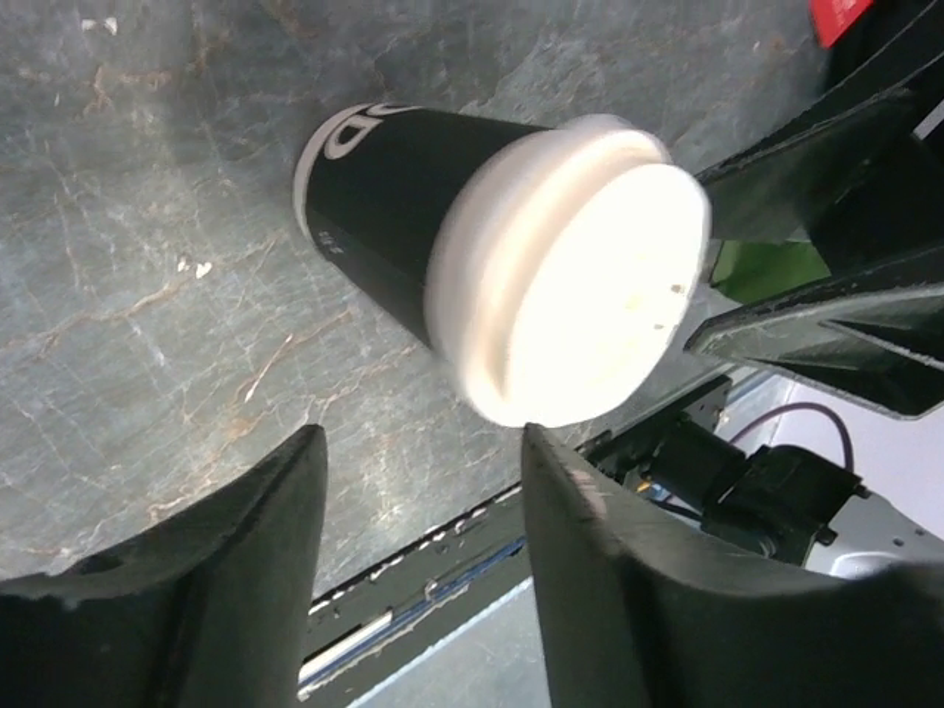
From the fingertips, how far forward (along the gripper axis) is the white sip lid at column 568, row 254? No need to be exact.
The white sip lid at column 568, row 254 is 3 cm ahead.
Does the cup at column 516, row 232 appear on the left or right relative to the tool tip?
Going by the photo, right.
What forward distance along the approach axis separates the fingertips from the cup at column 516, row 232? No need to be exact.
Estimated 3 cm.
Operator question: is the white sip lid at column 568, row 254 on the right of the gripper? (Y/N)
Y
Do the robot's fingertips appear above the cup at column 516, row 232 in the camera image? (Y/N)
N.
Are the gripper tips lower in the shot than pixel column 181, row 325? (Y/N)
Y.
